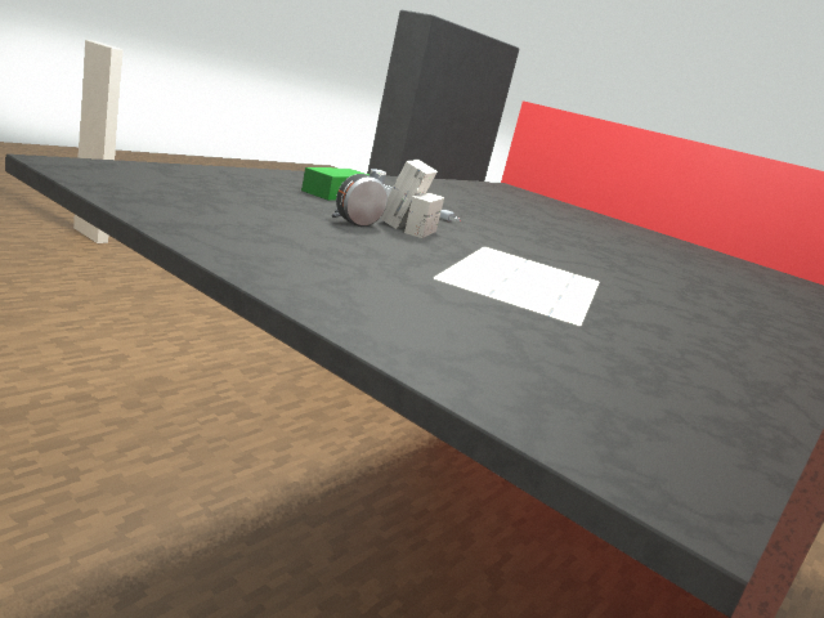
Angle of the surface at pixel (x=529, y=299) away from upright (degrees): 90
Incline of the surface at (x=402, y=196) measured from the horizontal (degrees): 90
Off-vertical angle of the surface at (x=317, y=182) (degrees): 0
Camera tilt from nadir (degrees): 71
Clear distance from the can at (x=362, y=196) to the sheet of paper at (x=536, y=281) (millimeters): 166
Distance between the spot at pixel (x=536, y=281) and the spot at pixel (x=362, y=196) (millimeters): 316
